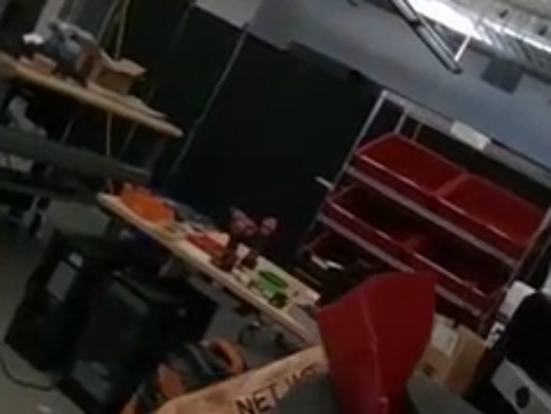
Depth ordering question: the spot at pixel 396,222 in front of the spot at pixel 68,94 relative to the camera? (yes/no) No
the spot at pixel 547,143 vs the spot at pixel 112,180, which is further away That would be the spot at pixel 547,143.
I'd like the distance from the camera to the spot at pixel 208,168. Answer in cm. Its depth is about 522 centimetres.
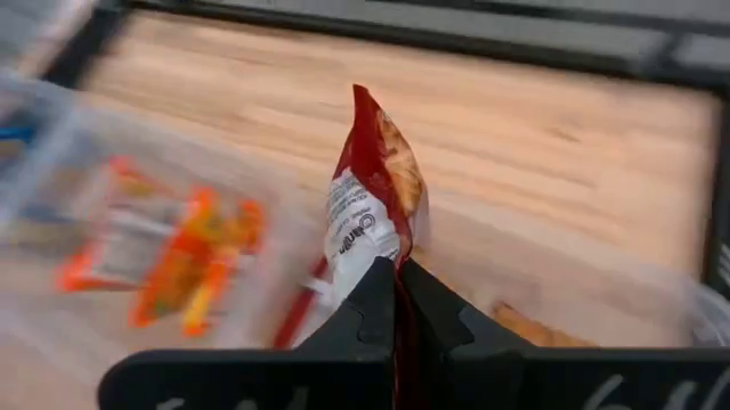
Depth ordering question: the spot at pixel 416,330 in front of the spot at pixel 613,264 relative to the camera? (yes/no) Yes
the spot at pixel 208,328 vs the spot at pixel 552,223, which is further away That would be the spot at pixel 552,223.
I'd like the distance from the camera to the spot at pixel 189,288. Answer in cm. Its depth is about 31 centimetres.
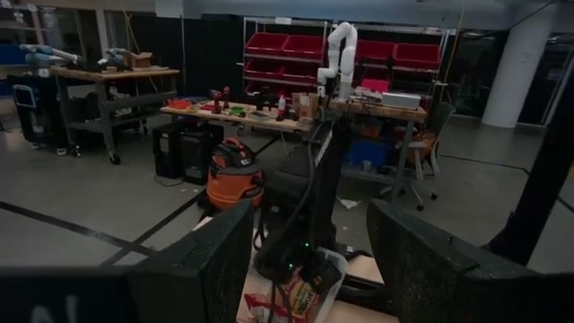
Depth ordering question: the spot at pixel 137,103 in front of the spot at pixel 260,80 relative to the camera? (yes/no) Yes
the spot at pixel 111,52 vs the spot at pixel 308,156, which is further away That would be the spot at pixel 111,52.
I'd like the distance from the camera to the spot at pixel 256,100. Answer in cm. Its depth is about 334 centimetres.
